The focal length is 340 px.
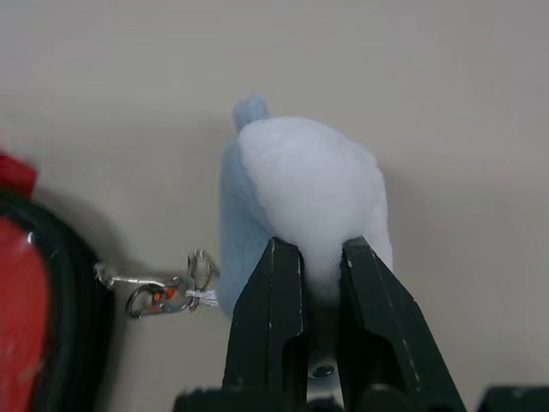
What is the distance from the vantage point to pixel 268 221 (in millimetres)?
83

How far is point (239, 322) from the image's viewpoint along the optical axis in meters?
0.06

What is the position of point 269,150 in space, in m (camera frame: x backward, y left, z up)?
(-0.085, 0.000, 0.014)

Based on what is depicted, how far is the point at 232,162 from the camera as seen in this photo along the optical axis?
0.311ft

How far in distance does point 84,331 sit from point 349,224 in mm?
109

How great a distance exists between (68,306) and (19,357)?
0.080ft

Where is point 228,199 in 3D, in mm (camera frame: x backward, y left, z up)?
(-100, 12, 2)

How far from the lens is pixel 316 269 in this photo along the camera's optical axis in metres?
0.07

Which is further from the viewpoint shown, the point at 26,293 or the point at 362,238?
the point at 26,293

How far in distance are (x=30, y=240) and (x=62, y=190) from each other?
0.103 feet

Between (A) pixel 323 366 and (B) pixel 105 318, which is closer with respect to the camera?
(A) pixel 323 366

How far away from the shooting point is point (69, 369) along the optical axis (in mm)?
120

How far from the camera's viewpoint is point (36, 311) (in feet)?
0.42

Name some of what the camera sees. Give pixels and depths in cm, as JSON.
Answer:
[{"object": "little metal clasp", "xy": [159, 294], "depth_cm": 13.8}]

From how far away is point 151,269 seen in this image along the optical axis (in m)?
0.14

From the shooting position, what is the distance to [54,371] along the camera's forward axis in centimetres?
11.9

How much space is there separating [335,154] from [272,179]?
18 millimetres
